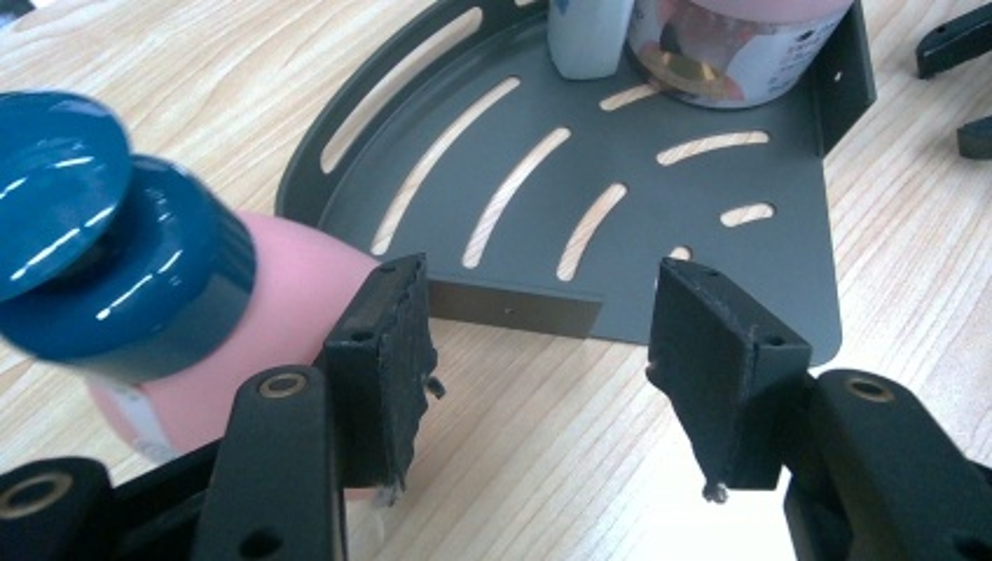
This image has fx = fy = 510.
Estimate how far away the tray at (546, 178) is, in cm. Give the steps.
Actual size ~ 22.4 cm
Edges: (310, 129), (822, 181)
Apparent size = sqrt((822 - 310)**2 + (181 - 129)**2) = 515 px
Depth = focal length * actual size / apparent size = 510 * 22.4 / 515 = 22.2 cm
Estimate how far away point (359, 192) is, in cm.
23.4
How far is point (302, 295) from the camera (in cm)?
10.8
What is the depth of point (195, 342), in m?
0.087
